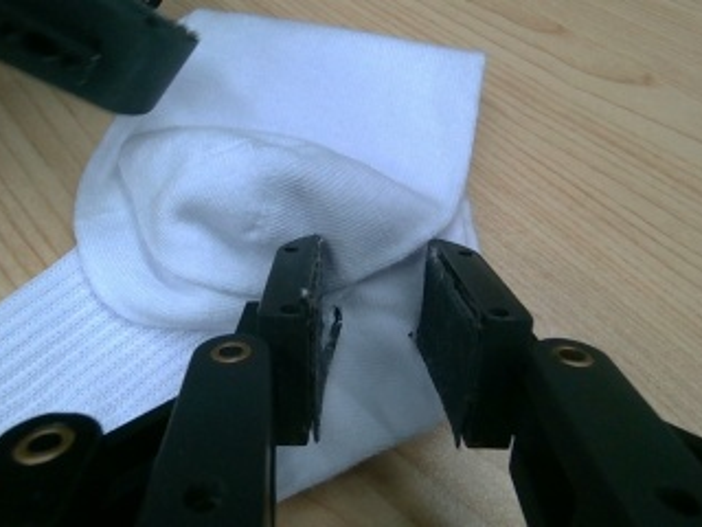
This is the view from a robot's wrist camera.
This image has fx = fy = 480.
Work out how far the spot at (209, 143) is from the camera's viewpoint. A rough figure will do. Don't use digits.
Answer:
ninety-three millimetres
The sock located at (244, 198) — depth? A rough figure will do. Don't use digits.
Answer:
eighty-eight millimetres
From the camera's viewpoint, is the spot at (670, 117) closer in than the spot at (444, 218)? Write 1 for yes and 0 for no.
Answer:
0
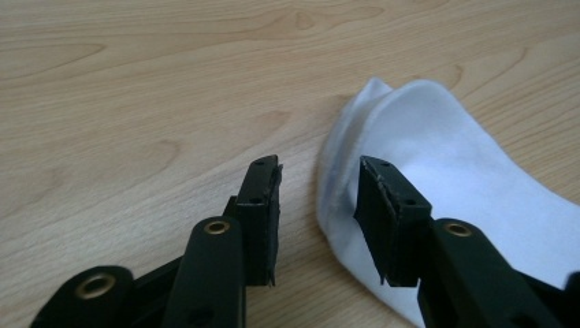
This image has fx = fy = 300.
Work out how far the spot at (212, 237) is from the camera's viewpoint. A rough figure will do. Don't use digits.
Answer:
sixty-five millimetres
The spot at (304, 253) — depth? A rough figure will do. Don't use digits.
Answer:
one hundred twelve millimetres
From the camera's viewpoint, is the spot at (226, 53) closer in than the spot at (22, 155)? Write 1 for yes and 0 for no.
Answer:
0
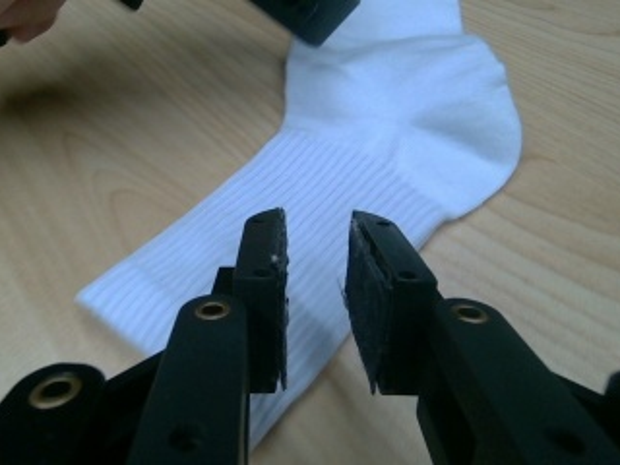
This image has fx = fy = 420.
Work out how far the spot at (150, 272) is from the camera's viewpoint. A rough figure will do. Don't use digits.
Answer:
one hundred forty millimetres
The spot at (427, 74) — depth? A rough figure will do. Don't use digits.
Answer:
one hundred seventy-five millimetres
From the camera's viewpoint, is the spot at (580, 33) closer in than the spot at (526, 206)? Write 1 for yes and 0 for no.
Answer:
0
